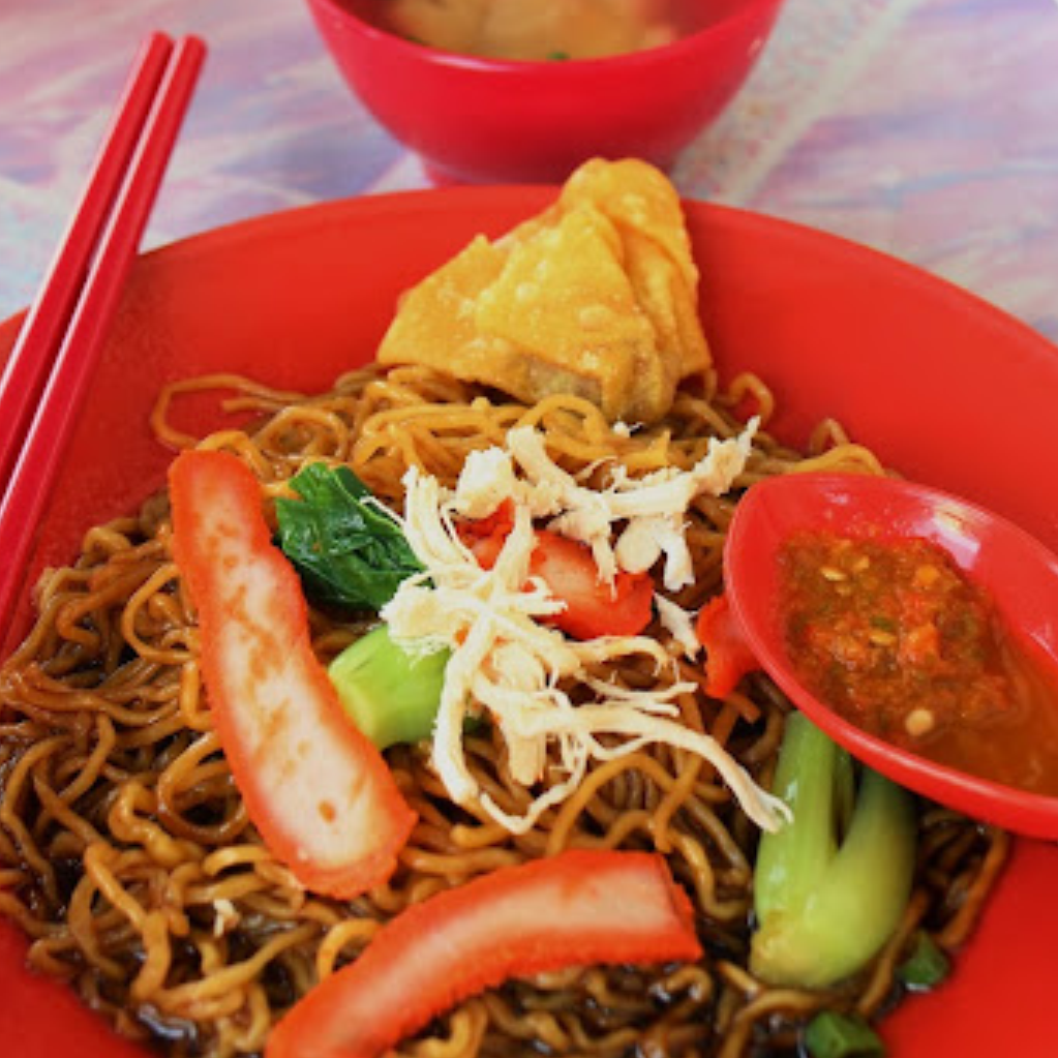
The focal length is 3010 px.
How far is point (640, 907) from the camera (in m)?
0.443
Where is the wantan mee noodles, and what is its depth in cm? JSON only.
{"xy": [240, 916], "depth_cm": 45.7}
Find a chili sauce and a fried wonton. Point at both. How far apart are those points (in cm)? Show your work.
Chili sauce: at (929, 662), depth ≈ 46.9 cm
Fried wonton: at (569, 299), depth ≈ 52.2 cm
Difference in the image plane ≈ 7.9 cm
Depth difference = 52.2 - 46.9 = 5.3 cm
Distance = √(difference in the image plane² + depth difference²) = √(7.9² + 5.3²) = 9.5 cm
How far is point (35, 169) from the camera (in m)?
0.636
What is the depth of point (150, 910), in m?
0.454
